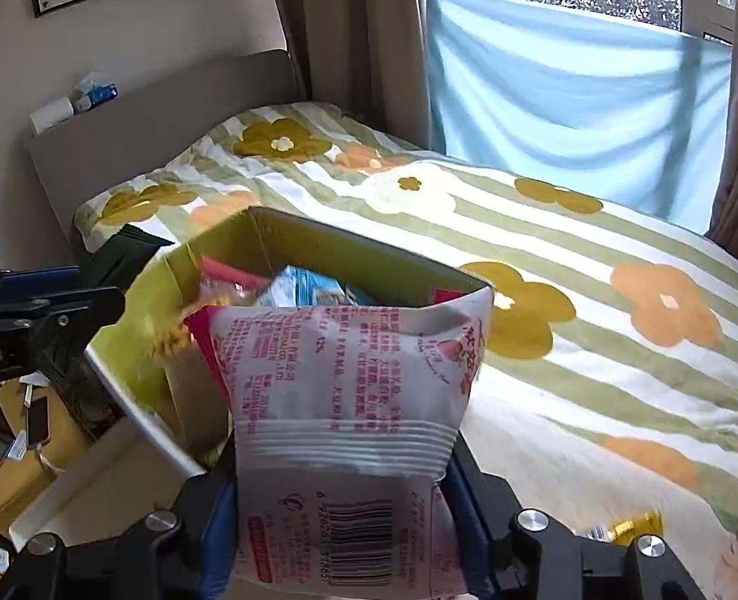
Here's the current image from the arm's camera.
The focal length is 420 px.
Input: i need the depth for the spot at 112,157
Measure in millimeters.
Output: 1083 millimetres.
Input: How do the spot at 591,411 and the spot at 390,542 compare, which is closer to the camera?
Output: The spot at 390,542.
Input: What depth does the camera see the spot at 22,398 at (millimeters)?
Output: 846 millimetres.
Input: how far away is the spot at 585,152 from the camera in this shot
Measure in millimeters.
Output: 1277 millimetres.
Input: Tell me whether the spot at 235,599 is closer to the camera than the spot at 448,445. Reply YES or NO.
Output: NO.
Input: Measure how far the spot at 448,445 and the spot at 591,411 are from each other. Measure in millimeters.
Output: 612 millimetres.
